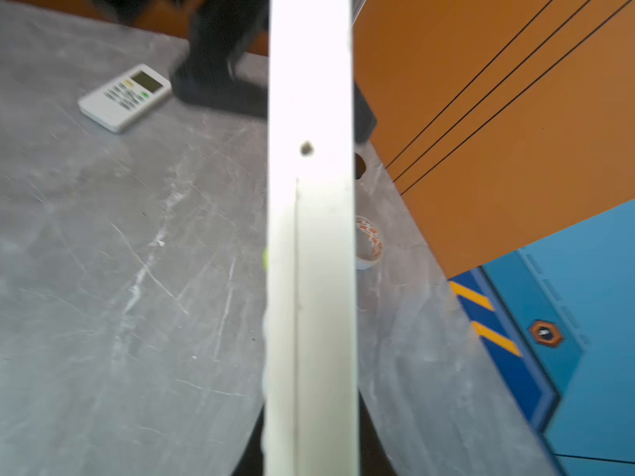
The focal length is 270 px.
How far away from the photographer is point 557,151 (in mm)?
411

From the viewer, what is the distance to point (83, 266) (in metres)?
0.286

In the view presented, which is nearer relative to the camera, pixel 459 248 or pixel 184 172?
pixel 184 172

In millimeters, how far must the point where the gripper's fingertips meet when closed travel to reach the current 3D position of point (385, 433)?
351

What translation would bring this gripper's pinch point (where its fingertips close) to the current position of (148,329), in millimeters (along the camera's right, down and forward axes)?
(-182, 45, 195)

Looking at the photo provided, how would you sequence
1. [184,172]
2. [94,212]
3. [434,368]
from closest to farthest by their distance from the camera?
[94,212] → [184,172] → [434,368]

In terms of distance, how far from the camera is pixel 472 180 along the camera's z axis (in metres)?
0.511

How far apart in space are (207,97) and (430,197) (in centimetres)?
56.7

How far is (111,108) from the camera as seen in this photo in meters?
0.361

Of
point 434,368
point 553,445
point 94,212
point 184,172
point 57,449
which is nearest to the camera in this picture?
point 57,449

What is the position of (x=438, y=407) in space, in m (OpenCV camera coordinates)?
(0.190, 0.249, 0.430)

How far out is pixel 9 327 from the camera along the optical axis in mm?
242

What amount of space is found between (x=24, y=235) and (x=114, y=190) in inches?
3.71

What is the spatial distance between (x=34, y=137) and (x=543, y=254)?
743mm

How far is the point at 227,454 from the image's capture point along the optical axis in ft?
0.914

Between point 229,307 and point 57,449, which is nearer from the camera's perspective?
point 57,449

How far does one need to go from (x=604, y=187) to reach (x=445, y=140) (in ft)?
0.796

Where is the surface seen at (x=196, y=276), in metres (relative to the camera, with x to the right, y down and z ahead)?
(-0.153, 0.045, 0.337)

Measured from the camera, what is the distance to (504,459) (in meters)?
0.449

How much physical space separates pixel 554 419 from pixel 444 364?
217 mm

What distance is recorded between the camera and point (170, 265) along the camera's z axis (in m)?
0.329

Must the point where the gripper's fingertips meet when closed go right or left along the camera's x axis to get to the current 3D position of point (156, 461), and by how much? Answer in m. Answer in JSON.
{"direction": "left", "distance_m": 0.147}

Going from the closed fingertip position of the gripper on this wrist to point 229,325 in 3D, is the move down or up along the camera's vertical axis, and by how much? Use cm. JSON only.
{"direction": "down", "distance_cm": 5.2}

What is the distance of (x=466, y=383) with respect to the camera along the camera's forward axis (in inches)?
18.89

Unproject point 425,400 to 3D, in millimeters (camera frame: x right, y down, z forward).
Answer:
(167, 235, 424)

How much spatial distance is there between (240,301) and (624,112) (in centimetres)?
55.3

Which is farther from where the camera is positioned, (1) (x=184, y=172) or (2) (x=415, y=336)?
(2) (x=415, y=336)
